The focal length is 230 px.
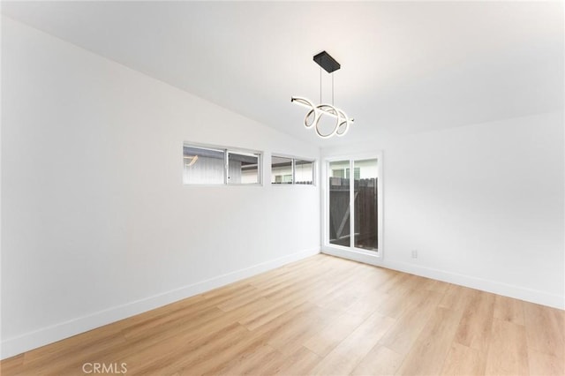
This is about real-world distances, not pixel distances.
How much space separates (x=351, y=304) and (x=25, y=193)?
3.50 metres

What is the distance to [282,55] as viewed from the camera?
2207 millimetres

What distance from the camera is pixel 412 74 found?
2316mm

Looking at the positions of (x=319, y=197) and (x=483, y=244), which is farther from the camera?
(x=319, y=197)

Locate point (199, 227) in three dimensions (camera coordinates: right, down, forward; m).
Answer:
(-1.15, 0.54, 3.18)

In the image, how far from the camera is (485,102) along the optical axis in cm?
270

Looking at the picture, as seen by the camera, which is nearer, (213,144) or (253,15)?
(253,15)

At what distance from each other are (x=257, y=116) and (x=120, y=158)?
1938 millimetres

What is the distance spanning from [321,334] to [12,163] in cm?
319

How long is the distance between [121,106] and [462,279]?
4980 mm

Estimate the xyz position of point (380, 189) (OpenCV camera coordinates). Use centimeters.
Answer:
(179, 2, 422)

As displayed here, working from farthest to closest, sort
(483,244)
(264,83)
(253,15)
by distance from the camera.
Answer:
(483,244), (264,83), (253,15)

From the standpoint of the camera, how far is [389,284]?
3.38m

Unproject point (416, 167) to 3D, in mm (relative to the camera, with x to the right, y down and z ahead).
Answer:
(2188, -339, 3795)

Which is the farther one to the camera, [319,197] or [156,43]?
[319,197]

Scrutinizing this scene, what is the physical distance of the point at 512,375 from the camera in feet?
5.73

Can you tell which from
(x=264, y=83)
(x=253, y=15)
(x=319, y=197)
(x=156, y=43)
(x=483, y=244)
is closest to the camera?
(x=253, y=15)

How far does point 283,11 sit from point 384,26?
2.53 feet

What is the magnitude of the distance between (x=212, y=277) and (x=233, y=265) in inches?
14.2

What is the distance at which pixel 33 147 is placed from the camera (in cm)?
211

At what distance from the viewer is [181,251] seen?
302cm

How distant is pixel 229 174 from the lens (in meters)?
3.60

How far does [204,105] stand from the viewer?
322 centimetres
